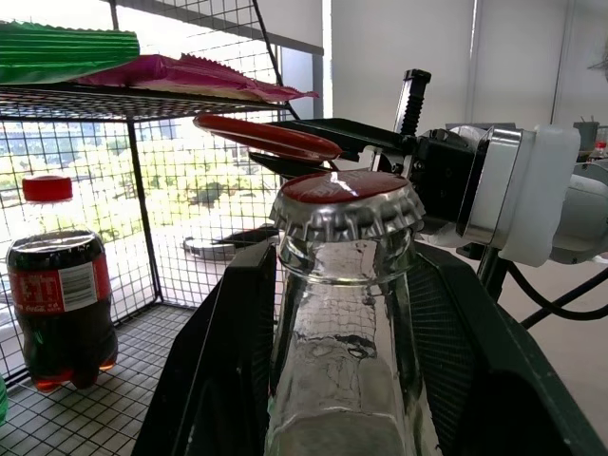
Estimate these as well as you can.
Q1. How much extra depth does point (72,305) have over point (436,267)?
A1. 17.9 centimeters

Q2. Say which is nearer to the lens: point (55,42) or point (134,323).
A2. Point (55,42)

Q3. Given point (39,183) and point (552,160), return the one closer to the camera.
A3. Point (552,160)

